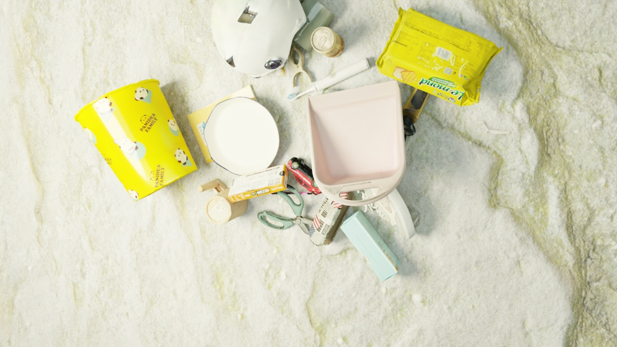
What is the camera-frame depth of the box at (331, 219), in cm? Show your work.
Opposite edges: (332, 201), (311, 242)
Real size across the view ≈ 11.6 cm
Size in pixels = sqrt((332 - 311)^2 + (242 - 201)^2) = 46 px
Focal length ≈ 440 px
Depth = focal length * real size / size in pixels = 440 * 11.6 / 46 = 111.0 cm
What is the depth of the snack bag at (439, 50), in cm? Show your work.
Opposite edges: (388, 37), (483, 76)
Real size across the view ≈ 22.6 cm
Size in pixels = sqrt((483 - 388)^2 + (76 - 37)^2) = 103 px
Depth = focal length * real size / size in pixels = 440 * 22.6 / 103 = 96.5 cm
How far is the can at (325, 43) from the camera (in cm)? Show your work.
Opposite edges: (310, 41), (343, 41)
Real size across the view ≈ 7.9 cm
Size in pixels = 343 - 310 = 33 px
Depth = focal length * real size / size in pixels = 440 * 7.9 / 33 = 105.3 cm
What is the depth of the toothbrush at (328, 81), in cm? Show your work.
Opposite edges: (287, 97), (369, 63)
Real size across the view ≈ 21.9 cm
Size in pixels = sqrt((369 - 287)^2 + (97 - 63)^2) = 89 px
Depth = focal length * real size / size in pixels = 440 * 21.9 / 89 = 108.3 cm
